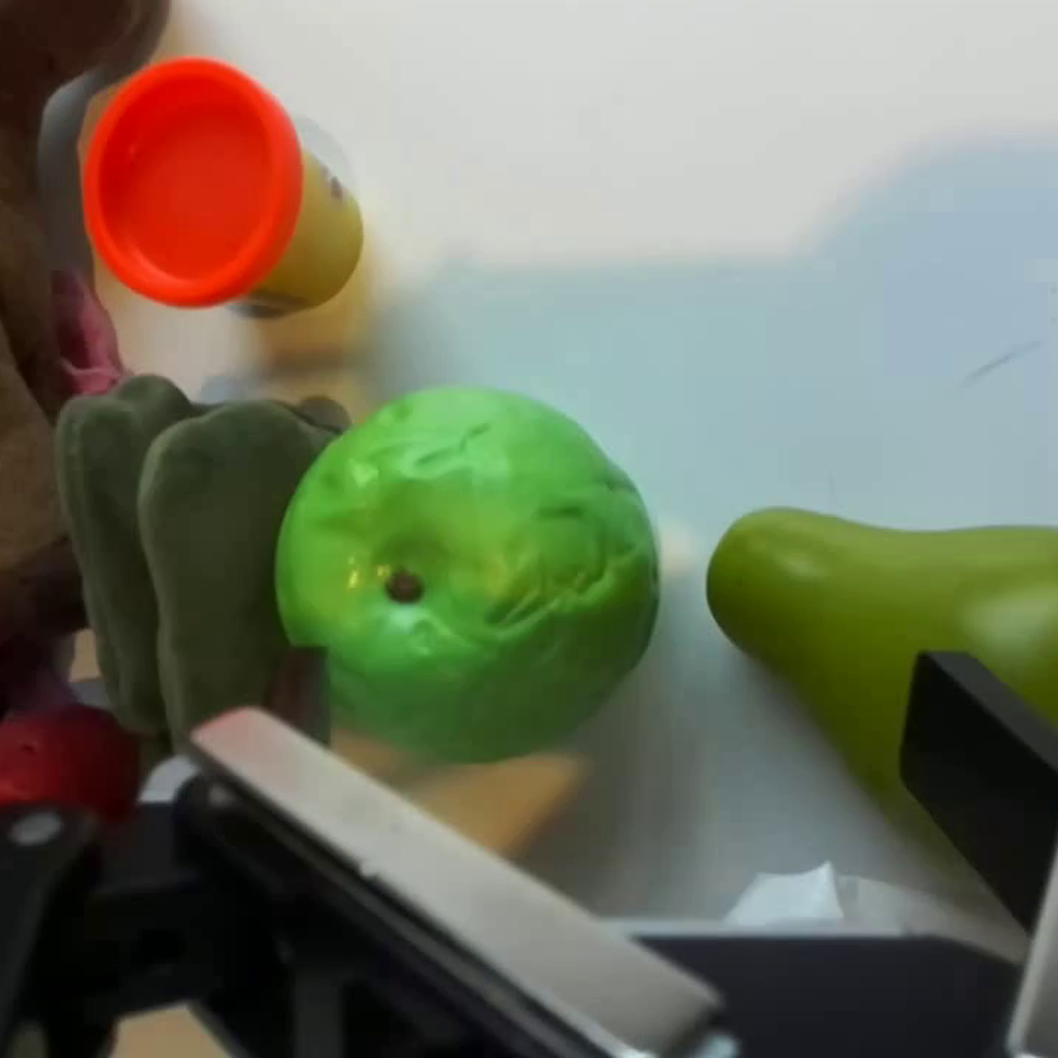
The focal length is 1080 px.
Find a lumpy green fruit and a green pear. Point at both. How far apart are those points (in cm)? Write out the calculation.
Lumpy green fruit: pixel (468, 578), depth ≈ 19.8 cm
Green pear: pixel (841, 592), depth ≈ 20.4 cm
Offset in the image plane ≈ 7.1 cm
Depth offset = 20.4 - 19.8 = 0.6 cm
Total distance = √(offset in the image plane² + depth offset²) = √(7.1² + 0.6²) = 7.1 cm
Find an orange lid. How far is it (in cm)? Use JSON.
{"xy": [194, 152], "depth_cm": 23.6}
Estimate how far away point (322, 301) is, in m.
0.278
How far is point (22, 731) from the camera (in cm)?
25.6
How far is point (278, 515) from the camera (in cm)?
23.0
